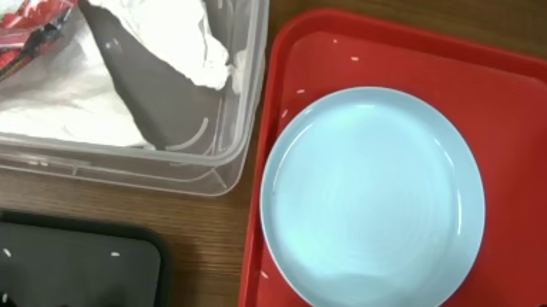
Pixel column 349, row 249 and pixel column 217, row 43: distance in cm? No need to be exact. -> approx. 19 cm
Give an estimate of the distance between pixel column 36, row 110 and pixel column 477, row 61. (in cm) No need to be exact. -> approx. 35 cm
Does pixel column 366, row 252 fall at a range of less than 20 cm from the camera? -> nope
Please report the distance between the lens and pixel column 349, row 249. (in cm) No need to be exact. -> approx. 36 cm
